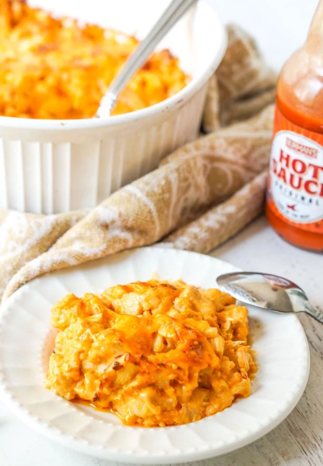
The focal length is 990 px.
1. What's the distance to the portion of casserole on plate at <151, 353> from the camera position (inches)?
About 21.2 inches from the camera.
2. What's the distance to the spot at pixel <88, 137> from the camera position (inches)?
About 24.9 inches from the camera.
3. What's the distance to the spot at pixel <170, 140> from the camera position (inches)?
About 27.9 inches from the camera.
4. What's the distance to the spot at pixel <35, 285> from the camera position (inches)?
About 24.1 inches from the camera.
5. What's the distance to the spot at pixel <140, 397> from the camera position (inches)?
About 20.7 inches from the camera.
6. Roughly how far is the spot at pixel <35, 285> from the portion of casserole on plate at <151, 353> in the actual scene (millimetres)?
My estimate is 109 millimetres.
